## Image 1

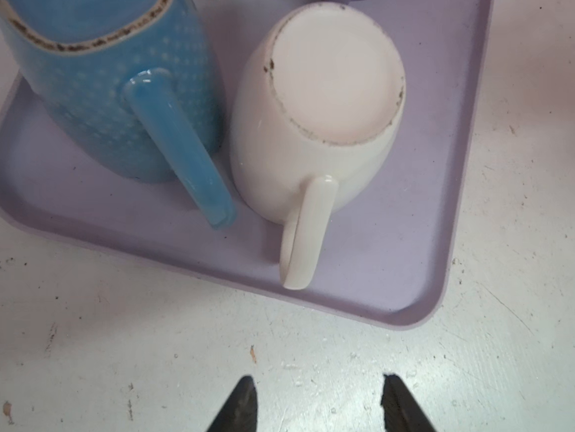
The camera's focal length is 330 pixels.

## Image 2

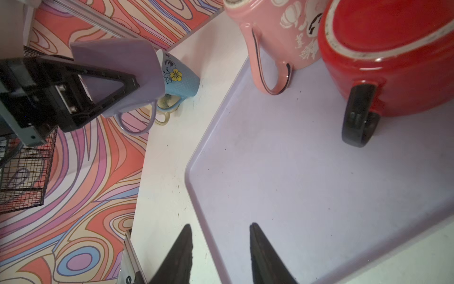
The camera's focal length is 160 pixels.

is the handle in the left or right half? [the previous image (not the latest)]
left
